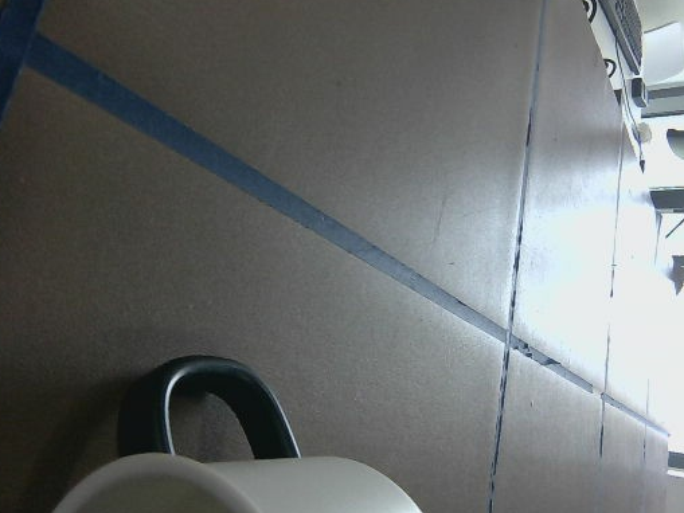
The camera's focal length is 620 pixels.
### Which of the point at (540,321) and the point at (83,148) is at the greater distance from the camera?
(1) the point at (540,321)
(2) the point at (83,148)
1

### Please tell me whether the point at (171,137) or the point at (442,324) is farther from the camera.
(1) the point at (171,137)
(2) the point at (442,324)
2

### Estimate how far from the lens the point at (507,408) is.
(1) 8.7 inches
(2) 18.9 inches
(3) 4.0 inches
2

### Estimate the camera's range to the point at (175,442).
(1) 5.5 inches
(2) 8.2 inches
2

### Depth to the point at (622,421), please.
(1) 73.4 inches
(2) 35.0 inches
2

